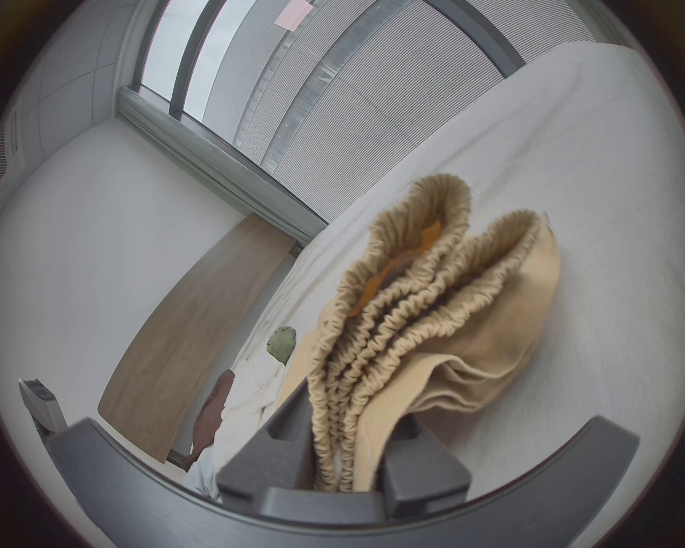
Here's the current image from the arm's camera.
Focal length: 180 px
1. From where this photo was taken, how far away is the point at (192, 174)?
roughly 104 centimetres
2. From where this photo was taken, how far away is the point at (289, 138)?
roughly 92 centimetres
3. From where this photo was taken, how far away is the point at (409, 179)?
roughly 42 centimetres
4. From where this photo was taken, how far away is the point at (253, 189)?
roughly 104 centimetres
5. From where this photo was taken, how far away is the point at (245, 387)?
roughly 29 centimetres
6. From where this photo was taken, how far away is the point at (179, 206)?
roughly 95 centimetres
